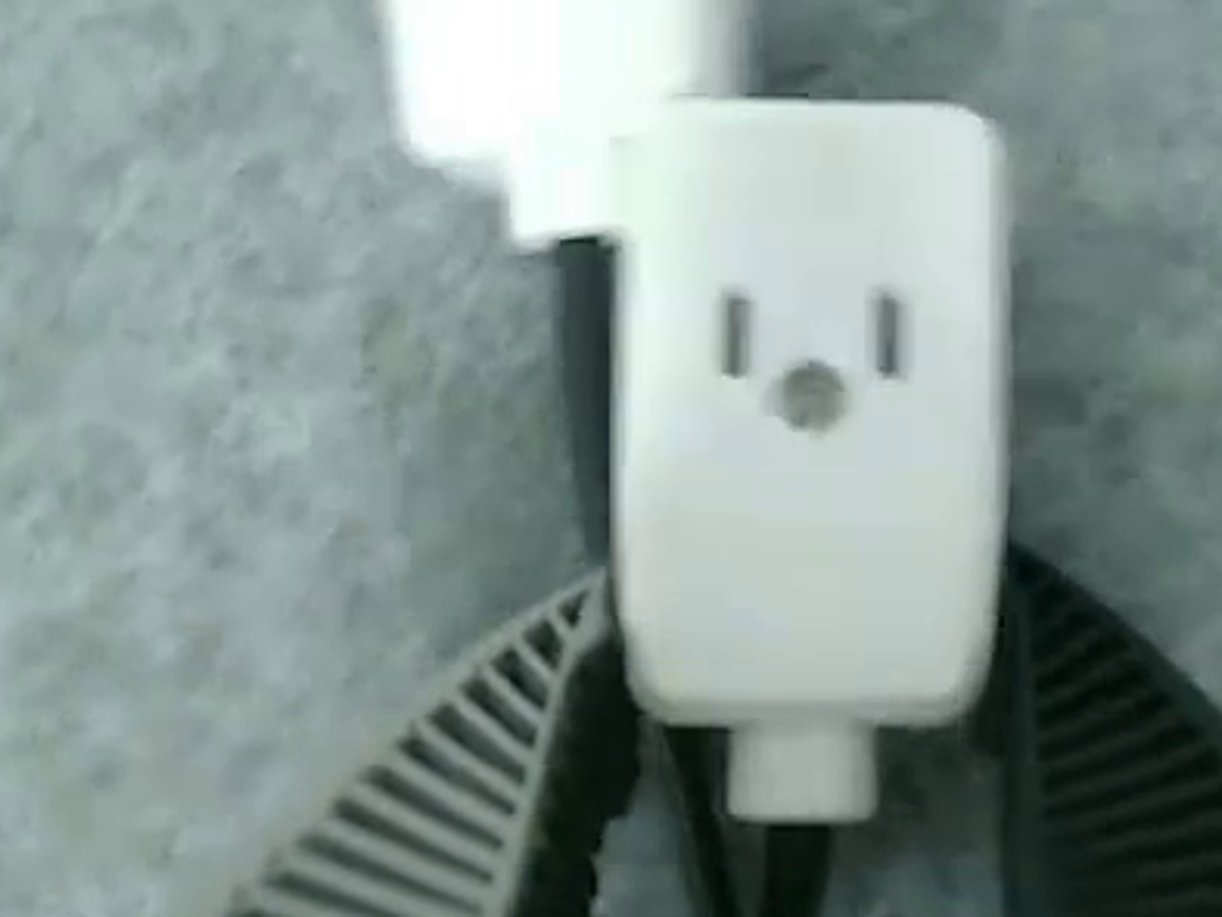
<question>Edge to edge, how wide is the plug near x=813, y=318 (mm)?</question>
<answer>Approximately 29 mm.</answer>
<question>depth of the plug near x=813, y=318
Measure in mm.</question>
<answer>Approximately 107 mm.</answer>
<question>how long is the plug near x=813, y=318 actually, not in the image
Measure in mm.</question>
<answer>It's 56 mm long.</answer>
